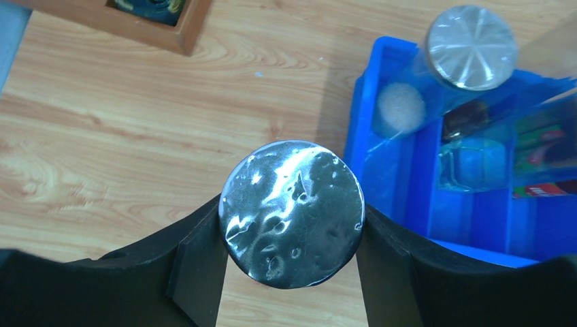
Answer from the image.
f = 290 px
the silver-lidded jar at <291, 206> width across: 0.055 meters
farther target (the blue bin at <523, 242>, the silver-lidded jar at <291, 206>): the blue bin
